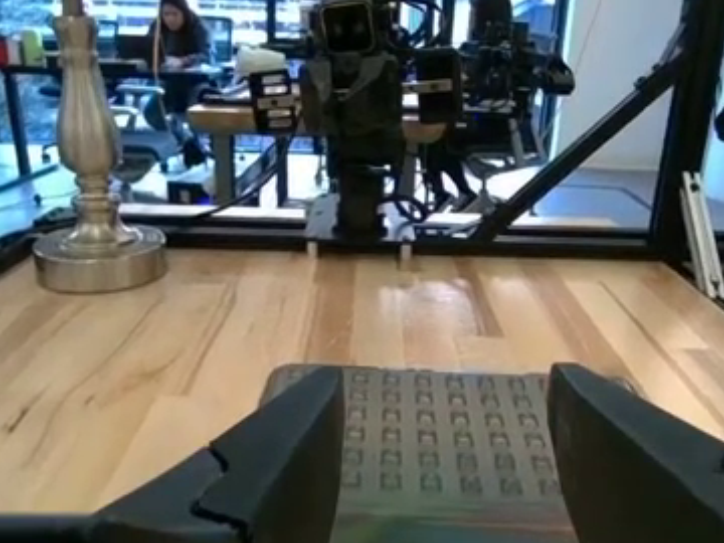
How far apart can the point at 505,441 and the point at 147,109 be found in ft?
12.364

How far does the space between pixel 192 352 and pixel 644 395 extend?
0.347 meters

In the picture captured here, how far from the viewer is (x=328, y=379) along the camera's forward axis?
101 mm

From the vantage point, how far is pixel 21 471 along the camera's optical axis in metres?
0.378

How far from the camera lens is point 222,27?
4.103 m

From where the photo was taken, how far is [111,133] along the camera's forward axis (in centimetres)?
65.5

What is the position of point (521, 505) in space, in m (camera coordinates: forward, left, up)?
(0.267, -0.067, -0.098)

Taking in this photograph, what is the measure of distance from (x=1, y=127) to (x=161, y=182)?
1.856 meters

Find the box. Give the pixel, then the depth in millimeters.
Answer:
(435, 443), 298 millimeters

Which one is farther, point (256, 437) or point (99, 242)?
point (99, 242)

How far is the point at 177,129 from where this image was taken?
365.0 centimetres

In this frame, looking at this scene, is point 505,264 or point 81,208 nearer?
point 81,208

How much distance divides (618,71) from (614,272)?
157.23 inches

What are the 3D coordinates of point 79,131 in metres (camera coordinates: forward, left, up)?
(0.635, 0.269, 0.133)

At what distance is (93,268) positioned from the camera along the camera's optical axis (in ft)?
2.054

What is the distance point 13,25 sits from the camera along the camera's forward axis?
425.0 cm

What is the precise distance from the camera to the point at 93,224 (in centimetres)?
66.0

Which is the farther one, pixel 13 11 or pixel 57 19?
pixel 13 11
